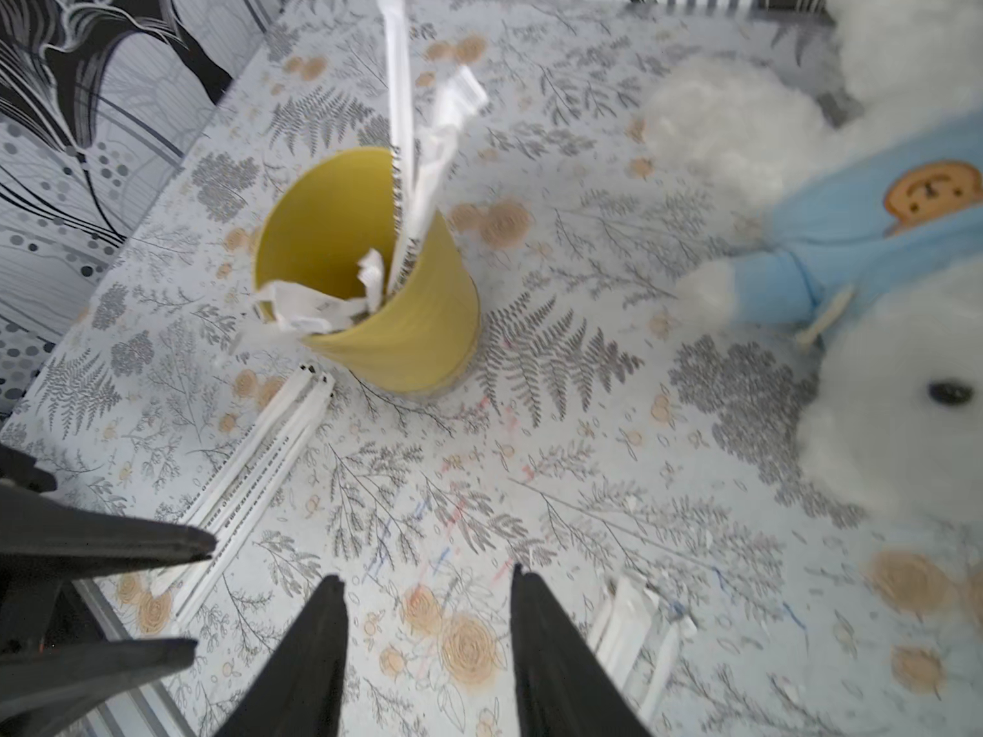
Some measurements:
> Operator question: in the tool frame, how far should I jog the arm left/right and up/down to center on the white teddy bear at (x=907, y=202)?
You'd move 23.2 centimeters to the right and 5.3 centimeters up.
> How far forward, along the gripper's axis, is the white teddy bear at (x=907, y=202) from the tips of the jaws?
Around 15.9 centimeters to go.
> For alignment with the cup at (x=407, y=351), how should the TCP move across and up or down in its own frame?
The sideways and vertical offset from the gripper's axis to the cup at (x=407, y=351) is 1.5 centimeters to the left and 2.9 centimeters down.
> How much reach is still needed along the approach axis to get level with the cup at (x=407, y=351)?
Looks like 17.0 centimeters.
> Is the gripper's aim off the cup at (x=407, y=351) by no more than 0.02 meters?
Nope.
